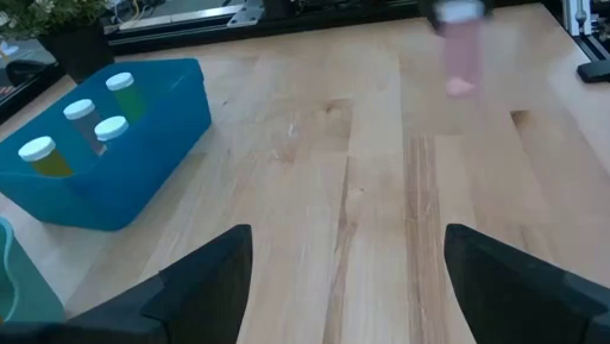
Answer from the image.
Judging by eye, pixel <11, 138> is 0.339 metres from the camera.
Of the two, pixel <340, 30> and pixel <101, 210>, the farther is pixel <340, 30>.
The estimated depth of pixel <177, 64> from the camera is 0.404 metres.
The camera is separated from pixel <30, 5> by 0.478 metres.
The camera is separated from pixel <151, 100> by 0.443 metres.
